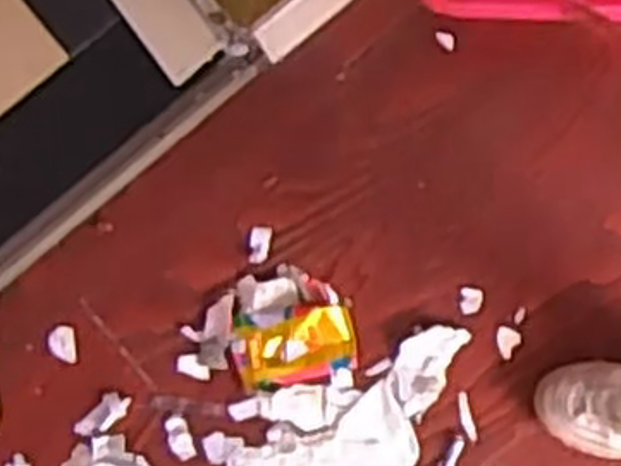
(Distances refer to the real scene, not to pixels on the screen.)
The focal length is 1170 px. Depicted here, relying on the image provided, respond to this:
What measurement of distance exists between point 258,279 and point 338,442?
0.206 metres

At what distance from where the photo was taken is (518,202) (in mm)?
1355

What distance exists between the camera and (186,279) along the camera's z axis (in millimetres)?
1356

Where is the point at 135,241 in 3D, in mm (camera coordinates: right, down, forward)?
(-202, 10, 1360)

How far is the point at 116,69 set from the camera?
1423 mm

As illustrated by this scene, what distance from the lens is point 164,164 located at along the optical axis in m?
1.385

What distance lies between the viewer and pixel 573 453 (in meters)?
1.286

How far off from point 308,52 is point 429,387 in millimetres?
419

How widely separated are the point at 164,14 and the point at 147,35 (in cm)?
3.3

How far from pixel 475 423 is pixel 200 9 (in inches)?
23.12

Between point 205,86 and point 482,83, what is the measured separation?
330 millimetres

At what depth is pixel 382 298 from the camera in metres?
1.337

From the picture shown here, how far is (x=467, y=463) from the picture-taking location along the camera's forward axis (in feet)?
4.257

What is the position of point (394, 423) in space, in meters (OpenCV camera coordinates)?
(0.094, 0.214, 1.305)

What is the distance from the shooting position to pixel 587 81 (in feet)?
4.445

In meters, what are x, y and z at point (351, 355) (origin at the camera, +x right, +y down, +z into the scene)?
(0.047, 0.138, 1.318)

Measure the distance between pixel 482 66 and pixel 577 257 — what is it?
25.1cm

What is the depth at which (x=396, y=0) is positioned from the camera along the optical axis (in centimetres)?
139.0
